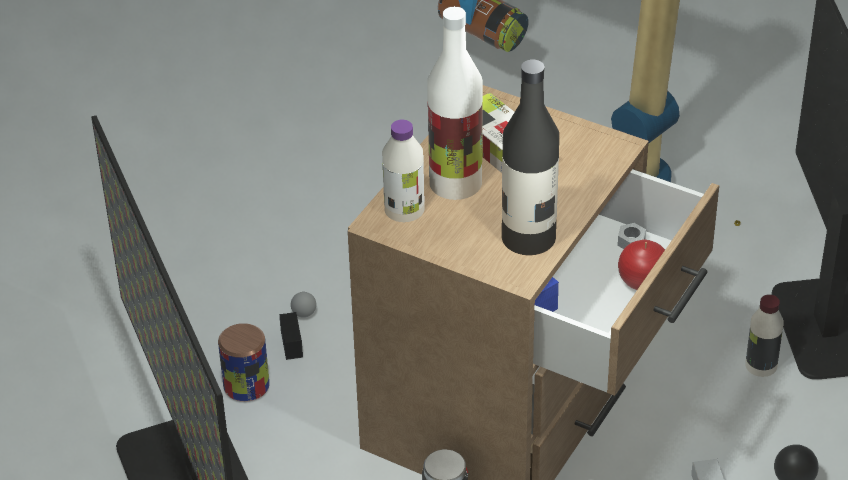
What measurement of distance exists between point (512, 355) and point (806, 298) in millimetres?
746

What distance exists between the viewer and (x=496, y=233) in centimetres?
289.6

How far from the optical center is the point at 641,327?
112.99 inches

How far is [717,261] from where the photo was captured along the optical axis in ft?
11.52

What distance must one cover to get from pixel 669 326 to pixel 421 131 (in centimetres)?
65.1

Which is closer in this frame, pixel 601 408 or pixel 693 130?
pixel 601 408

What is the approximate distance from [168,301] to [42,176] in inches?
37.97

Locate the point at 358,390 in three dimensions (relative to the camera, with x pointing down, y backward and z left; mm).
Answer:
(227, -3125, 99)

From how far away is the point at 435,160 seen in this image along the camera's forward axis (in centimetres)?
291.5

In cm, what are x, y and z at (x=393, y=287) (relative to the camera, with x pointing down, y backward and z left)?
(6.7, -293.0, 4.3)

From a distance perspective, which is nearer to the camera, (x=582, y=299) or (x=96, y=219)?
(x=582, y=299)

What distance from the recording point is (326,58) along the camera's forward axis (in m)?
3.94

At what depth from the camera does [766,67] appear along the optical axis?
3897 mm

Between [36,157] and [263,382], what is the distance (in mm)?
742

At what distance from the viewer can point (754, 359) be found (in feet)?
10.81

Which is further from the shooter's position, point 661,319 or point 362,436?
point 362,436

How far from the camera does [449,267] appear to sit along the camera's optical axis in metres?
2.85

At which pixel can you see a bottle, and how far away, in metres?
(455, 115), 2.843 metres
